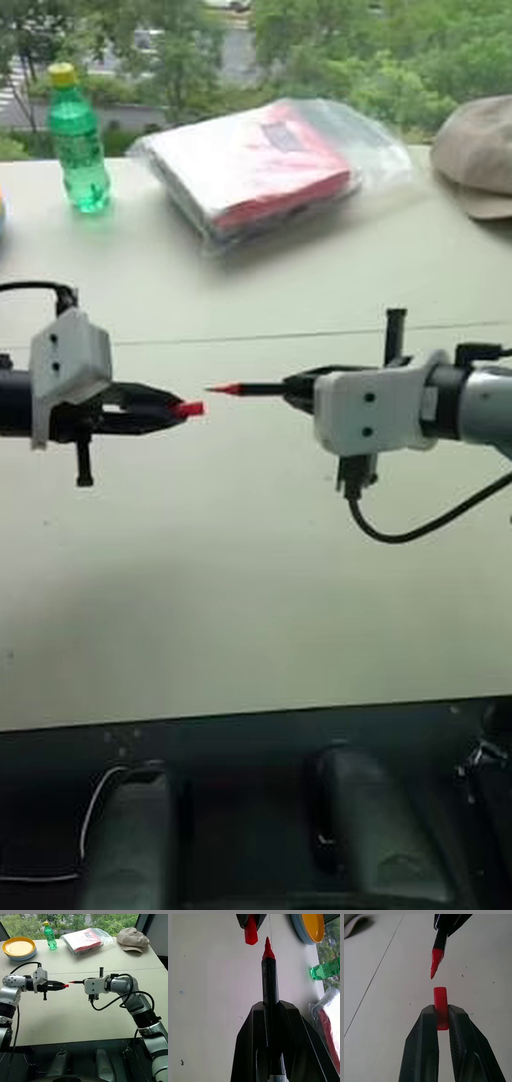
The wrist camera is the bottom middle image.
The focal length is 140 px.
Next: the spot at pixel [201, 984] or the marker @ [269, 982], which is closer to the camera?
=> The marker @ [269, 982]
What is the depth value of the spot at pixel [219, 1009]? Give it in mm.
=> 198 mm
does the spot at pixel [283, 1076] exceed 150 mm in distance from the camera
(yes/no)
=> No
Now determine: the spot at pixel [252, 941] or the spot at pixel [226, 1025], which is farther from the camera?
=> The spot at pixel [226, 1025]
